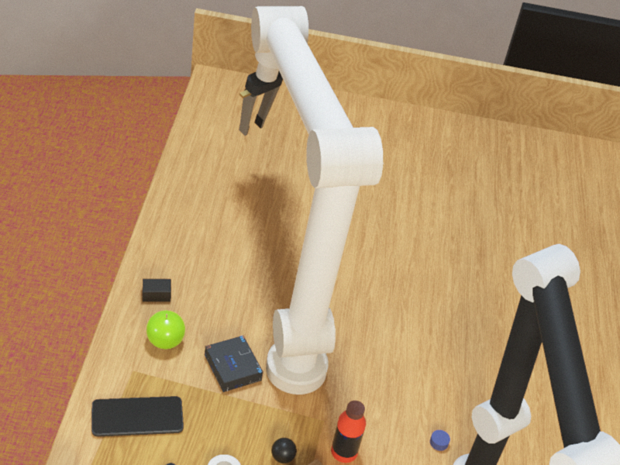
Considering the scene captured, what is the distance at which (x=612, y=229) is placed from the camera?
2297 millimetres

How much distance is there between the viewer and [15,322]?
3.065 metres

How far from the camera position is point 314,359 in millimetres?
1846

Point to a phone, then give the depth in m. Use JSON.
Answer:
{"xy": [136, 416], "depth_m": 1.771}

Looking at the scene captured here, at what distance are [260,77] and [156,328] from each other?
0.536 m

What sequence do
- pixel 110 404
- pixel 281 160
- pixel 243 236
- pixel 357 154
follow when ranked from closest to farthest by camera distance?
pixel 357 154 < pixel 110 404 < pixel 243 236 < pixel 281 160

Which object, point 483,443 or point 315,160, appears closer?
point 315,160

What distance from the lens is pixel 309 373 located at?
185.2 centimetres

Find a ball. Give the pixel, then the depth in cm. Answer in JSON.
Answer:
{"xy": [284, 450], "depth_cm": 172.4}

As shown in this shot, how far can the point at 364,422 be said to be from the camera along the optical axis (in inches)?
67.67

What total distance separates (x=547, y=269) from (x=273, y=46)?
0.709 m

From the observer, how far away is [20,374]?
293.5cm

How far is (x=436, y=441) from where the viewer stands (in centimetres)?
180.7

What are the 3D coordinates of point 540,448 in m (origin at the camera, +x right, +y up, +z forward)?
(0.408, -0.382, 1.845)

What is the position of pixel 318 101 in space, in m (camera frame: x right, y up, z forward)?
(0.013, 0.203, 1.609)

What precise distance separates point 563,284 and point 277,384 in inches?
24.89

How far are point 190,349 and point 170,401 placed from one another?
0.130 meters

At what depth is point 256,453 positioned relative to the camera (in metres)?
1.759

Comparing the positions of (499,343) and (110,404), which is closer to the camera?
(110,404)
